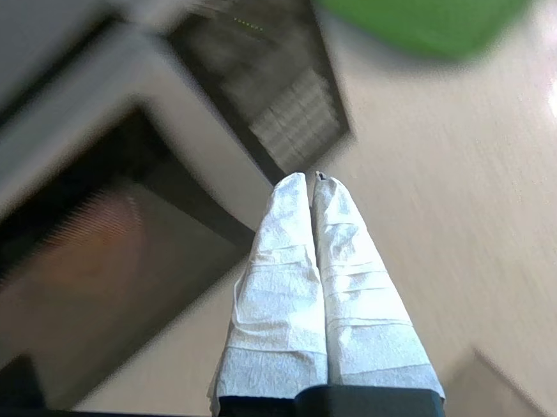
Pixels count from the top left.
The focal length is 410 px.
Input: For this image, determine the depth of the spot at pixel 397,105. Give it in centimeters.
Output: 47.3 centimeters.
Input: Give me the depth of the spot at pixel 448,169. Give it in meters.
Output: Close to 0.434 meters.
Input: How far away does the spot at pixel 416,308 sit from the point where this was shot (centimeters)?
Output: Looks like 39.5 centimeters.
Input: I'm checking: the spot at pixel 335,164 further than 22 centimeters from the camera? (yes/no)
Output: Yes.
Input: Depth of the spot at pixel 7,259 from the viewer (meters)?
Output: The camera is 0.202 meters from the spot at pixel 7,259.
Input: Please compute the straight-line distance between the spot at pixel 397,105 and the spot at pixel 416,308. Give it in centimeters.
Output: It's about 22.7 centimeters.
